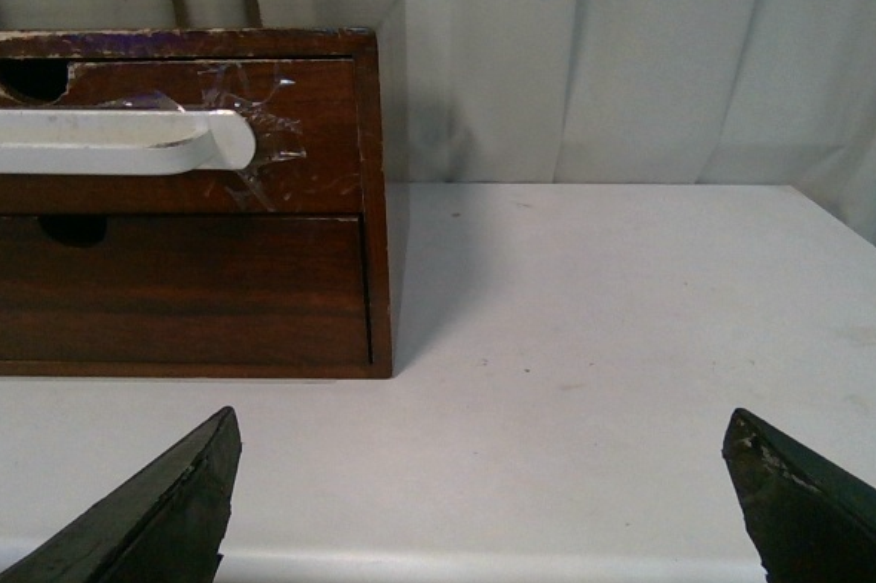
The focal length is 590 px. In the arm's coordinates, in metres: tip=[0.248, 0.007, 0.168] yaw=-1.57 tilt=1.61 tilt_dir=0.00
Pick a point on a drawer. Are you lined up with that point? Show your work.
Drawer: pixel (172, 294)
Spot straight below the gripper: below the image
Error right in the image ≈ -0.160 m
Error up in the image ≈ 0.233 m
Image right, in the arm's axes = (cos(yaw), sin(yaw)) = (cos(-1.57), sin(-1.57)) = (0.001, -1.000)
Image up, in the arm's axes = (-sin(yaw), cos(yaw)) = (1.000, 0.001)
Move = error right × image right + error up × image up = -0.160 × (0.001, -1.000) + 0.233 × (1.000, 0.001) = (0.233, 0.160) m
Target = tip + move = (0.248, 0.007) + (0.233, 0.160) = (0.481, 0.167) m
Distance to move = √(0.233² + 0.160²) = 0.283 m
Lined up (within 0.02 m)? 0.283 ≥ 0.02, so no
